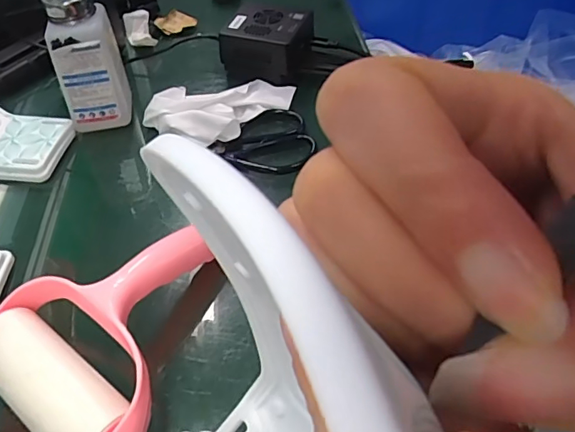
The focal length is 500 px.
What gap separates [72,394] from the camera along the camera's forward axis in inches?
10.12

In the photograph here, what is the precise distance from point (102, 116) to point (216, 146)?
113 mm

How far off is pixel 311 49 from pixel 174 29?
0.607 ft

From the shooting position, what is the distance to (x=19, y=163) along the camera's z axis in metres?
0.407

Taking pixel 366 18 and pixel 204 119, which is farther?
pixel 366 18

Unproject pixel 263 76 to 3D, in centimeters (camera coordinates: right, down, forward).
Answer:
(-2.4, -13.9, 48.9)

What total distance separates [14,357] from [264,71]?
337mm

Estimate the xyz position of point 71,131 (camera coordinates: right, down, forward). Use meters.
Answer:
(-0.203, -0.080, 0.444)

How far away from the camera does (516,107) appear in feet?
0.324

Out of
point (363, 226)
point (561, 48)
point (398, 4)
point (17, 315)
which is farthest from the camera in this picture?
point (398, 4)

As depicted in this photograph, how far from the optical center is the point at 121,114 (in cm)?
44.1

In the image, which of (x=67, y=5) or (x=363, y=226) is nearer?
(x=363, y=226)

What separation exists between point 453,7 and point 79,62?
727 millimetres

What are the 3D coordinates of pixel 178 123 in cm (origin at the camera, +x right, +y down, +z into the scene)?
(-9.6, -8.2, 42.5)

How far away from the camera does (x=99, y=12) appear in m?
0.394

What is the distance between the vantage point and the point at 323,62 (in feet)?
1.654

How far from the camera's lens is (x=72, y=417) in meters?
0.247

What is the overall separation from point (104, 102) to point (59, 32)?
0.237 ft

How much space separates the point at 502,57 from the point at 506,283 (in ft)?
2.651

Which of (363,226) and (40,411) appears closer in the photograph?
(363,226)

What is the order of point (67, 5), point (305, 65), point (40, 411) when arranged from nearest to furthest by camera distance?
point (40, 411)
point (67, 5)
point (305, 65)

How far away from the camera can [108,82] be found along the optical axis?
0.415m

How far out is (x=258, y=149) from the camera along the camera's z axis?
432 mm
